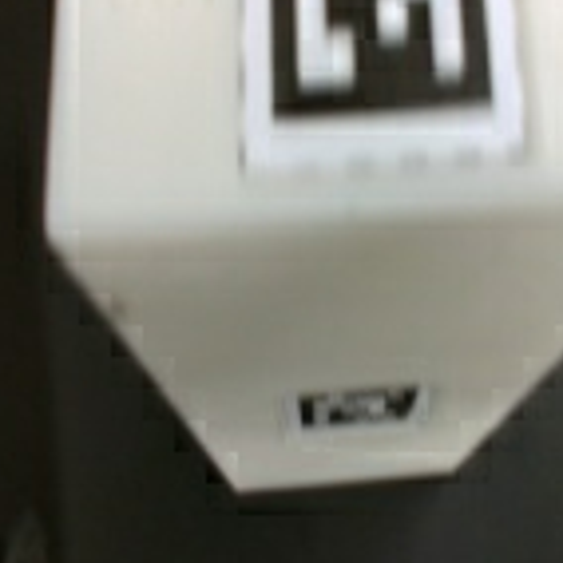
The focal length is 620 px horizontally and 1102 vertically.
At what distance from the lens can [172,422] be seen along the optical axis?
0.564ft

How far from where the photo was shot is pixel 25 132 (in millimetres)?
188

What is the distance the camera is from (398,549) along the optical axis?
162mm

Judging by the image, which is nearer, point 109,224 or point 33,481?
point 109,224

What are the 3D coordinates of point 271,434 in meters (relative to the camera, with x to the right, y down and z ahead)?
(-0.002, 0.016, 0.117)

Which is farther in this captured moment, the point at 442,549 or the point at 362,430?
the point at 442,549

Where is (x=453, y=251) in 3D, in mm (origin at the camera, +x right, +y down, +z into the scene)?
(16, -2, 56)

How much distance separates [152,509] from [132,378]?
0.068ft

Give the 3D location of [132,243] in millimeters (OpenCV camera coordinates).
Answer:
(-12, -2, 53)

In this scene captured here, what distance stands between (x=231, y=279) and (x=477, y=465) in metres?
0.123

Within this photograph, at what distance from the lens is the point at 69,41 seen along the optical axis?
0.054m

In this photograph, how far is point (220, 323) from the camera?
0.069m

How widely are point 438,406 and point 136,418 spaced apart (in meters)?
0.093

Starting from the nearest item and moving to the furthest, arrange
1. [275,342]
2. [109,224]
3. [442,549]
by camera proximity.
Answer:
[109,224] → [275,342] → [442,549]

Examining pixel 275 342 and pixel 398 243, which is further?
pixel 275 342

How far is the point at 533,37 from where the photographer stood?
5.2 centimetres

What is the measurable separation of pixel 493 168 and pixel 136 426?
137 mm

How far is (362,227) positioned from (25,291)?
14.9 cm

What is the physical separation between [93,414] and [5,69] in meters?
0.066

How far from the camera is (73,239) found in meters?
0.052

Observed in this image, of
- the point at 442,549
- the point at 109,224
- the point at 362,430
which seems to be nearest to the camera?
the point at 109,224

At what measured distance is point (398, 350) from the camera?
0.262ft

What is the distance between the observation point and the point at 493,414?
0.113m
